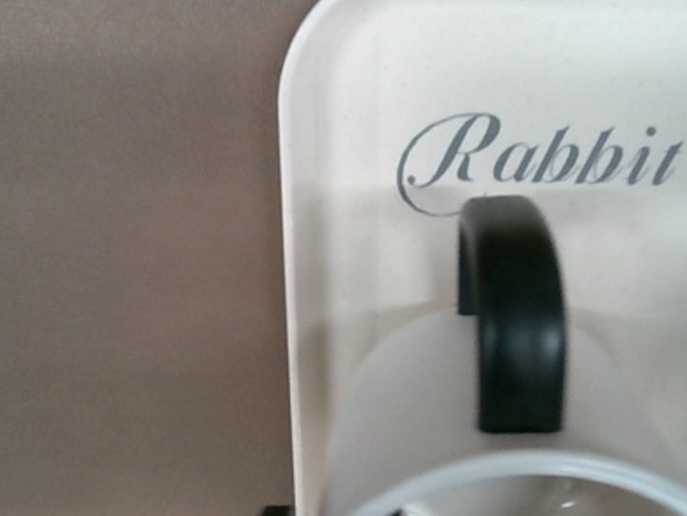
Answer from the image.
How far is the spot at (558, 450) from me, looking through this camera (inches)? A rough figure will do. 4 inches
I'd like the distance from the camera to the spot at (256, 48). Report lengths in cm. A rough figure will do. 18 centimeters
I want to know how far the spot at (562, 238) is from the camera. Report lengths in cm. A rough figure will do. 18 centimeters
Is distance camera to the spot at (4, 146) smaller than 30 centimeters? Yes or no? Yes
